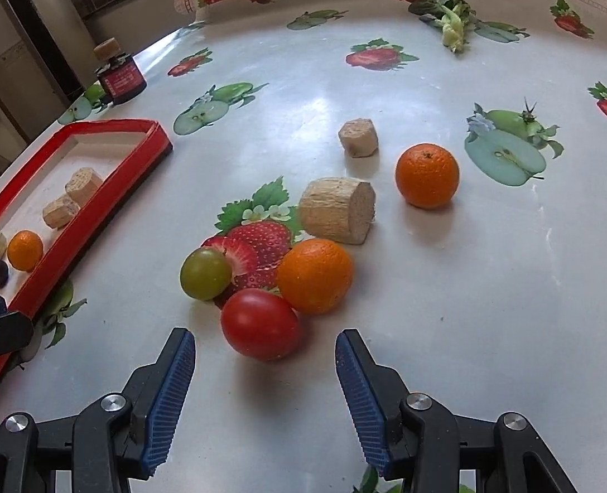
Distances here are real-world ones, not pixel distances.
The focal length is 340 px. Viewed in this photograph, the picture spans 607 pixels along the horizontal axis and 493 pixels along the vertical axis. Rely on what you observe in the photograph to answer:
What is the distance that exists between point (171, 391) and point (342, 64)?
32.6cm

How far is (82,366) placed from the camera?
0.536 ft

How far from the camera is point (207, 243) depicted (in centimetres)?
20.1

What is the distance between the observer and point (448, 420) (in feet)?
0.236

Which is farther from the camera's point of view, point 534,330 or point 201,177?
point 201,177

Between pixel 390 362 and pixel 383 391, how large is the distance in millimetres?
58

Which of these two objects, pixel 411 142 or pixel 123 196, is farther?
pixel 123 196

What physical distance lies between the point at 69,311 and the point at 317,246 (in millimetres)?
175

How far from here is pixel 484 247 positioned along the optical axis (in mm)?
162

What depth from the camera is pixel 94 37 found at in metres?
1.572

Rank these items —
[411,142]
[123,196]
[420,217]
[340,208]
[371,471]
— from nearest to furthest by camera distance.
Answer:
[371,471] < [340,208] < [420,217] < [411,142] < [123,196]

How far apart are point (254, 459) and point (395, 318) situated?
3.46 inches

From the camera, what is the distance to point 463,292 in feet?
0.496

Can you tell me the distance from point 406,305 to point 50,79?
7.155 ft

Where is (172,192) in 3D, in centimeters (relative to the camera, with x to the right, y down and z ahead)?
(-9.7, -4.1, 24.0)

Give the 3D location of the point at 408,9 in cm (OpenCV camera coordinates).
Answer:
(16.2, -33.9, 39.4)

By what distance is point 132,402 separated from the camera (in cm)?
7.3

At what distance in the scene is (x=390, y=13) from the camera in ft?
1.310

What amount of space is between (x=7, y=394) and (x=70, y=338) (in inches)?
2.96

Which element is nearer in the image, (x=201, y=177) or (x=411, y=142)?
(x=411, y=142)

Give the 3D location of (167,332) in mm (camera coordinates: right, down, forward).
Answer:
(-72, 46, 169)

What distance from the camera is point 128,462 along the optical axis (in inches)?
2.29

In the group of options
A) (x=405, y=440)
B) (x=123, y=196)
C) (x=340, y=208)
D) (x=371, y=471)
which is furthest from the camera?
(x=123, y=196)
